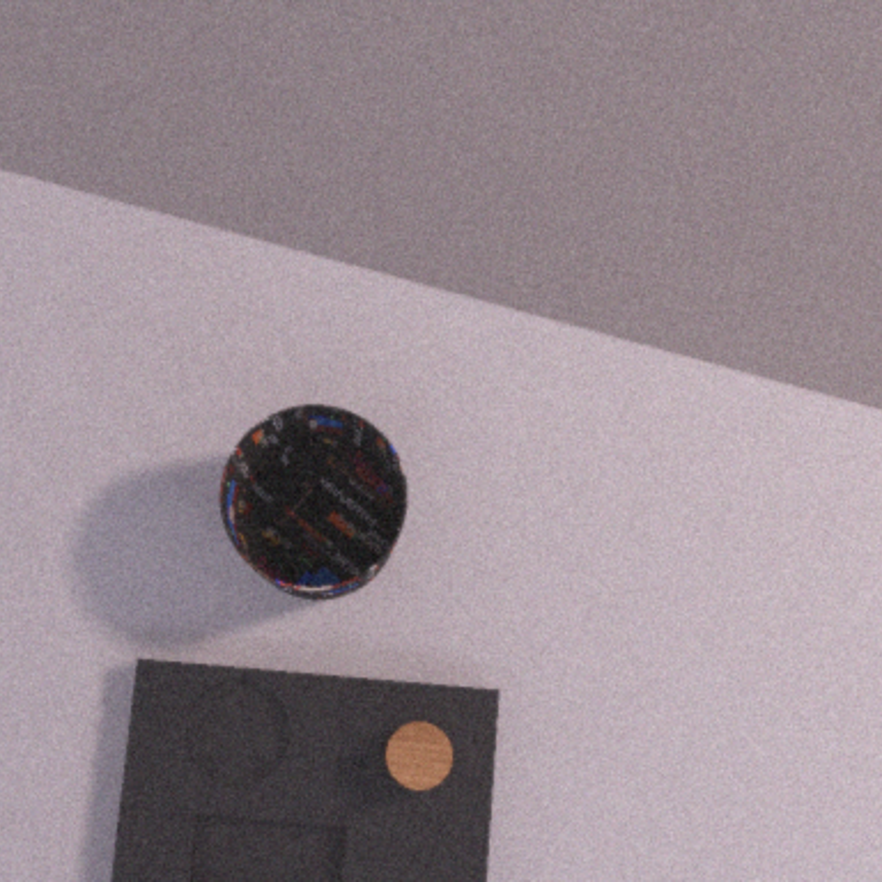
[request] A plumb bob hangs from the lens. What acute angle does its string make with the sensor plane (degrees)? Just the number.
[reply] 78
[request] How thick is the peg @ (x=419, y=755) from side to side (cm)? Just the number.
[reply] 3
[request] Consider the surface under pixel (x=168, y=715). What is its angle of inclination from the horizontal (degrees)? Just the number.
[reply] 0
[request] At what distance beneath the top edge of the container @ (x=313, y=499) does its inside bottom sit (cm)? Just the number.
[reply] 8
